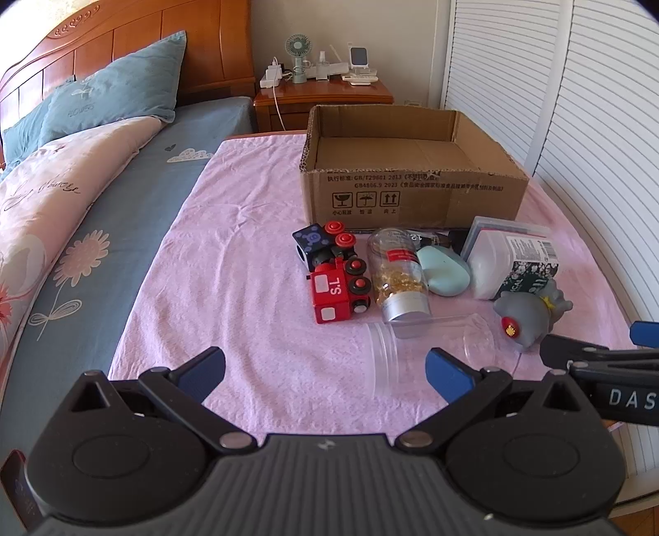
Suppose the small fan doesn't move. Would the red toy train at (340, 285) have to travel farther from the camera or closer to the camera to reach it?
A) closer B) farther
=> B)
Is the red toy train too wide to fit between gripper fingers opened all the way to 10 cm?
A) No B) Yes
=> A)
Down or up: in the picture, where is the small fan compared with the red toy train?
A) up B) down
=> A)
